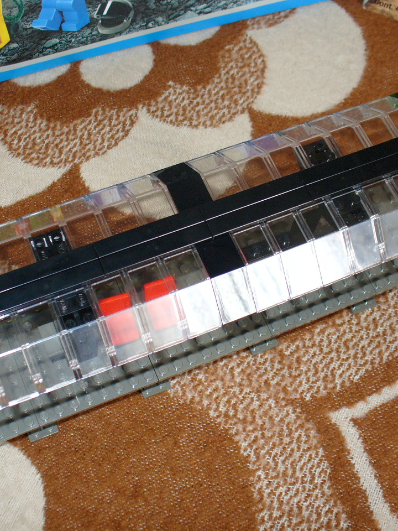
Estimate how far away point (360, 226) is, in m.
0.330
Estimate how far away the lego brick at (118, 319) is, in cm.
31.0
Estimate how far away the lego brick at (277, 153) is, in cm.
34.7
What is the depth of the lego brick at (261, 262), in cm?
32.5
